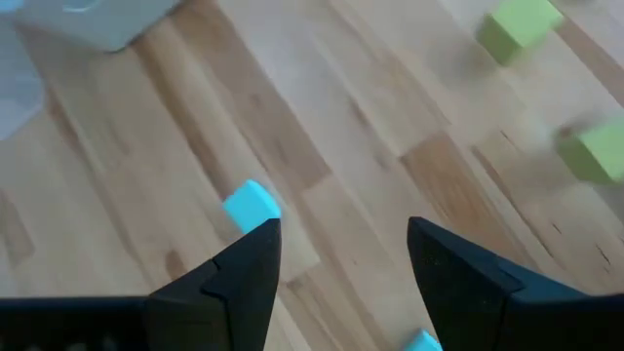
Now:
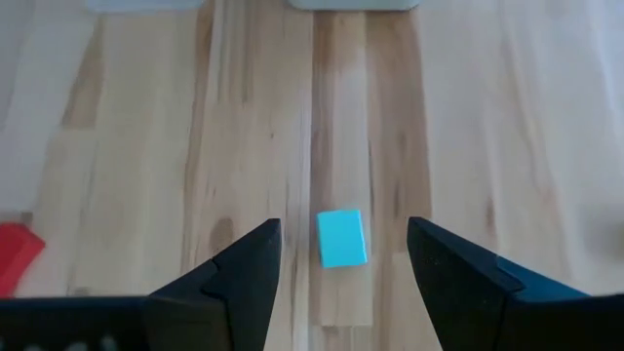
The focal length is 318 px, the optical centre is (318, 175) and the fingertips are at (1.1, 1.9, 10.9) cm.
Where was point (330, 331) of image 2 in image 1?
[295, 287]
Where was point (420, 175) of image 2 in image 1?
[286, 119]
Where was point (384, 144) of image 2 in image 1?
[245, 113]
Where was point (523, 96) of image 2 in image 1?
out of view
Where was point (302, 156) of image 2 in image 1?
[192, 165]
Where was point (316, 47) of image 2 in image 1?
[149, 72]
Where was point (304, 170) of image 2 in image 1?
[199, 175]
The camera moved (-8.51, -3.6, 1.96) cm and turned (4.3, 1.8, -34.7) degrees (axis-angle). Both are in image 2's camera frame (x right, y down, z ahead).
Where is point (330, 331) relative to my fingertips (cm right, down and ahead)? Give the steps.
In image 1: (295, 287)
Lens distortion: small
Corrected for the turn = (295, 287) rotated by (-4.3, -1.8, 34.7) degrees = (216, 276)
Parallax in x = 216 - 330 = -114 px
Pixels from centre = 216 - 318 = -102 px
Depth = (focal length * move right - pixels from centre * move ahead) / parallax = (318 * (-8.51) - (-102) * 1.96) / (-114) = (-2706.18 - (-199.92)) / (-114) = -2506.26 / (-114) = 22.0 cm
Right of the camera = (x - centre x) * depth / focal length = (330 - 318) * 22.0 / 318 = 0.8 cm
Down from the camera = (y - centre y) * depth / focal length = (331 - 175) * 22.0 / 318 = 10.8 cm
Offset = (right, down, depth) - fingertips = (0.8, 10.8, 22.0) - (1.1, 1.9, 10.9) = (-0.3, 8.9, 11.1) cm
Between the fingers? no
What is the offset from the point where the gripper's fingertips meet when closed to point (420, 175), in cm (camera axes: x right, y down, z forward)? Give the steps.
In image 1: (286, 119)
Lens distortion: small
Corrected for the turn = (286, 119) rotated by (-4.3, -1.8, 34.7) degrees = (307, 131)
Parallax in x = 307 - 420 = -113 px
Pixels from centre = 307 - 318 = -11 px
Depth = (focal length * move right - pixels from centre * move ahead) / parallax = (318 * (-8.51) - (-11) * 1.96) / (-113) = (-2706.18 - (-21.56)) / (-113) = -2684.62 / (-113) = 23.8 cm
Right of the camera = (x - centre x) * depth / focal length = (420 - 318) * 23.8 / 318 = 7.6 cm
Down from the camera = (y - centre y) * depth / focal length = (175 - 175) * 23.8 / 318 = 0.0 cm
Offset = (right, down, depth) - fingertips = (7.6, 0.0, 23.8) - (1.1, 1.9, 10.9) = (6.5, -1.9, 12.9) cm
Between the fingers? no
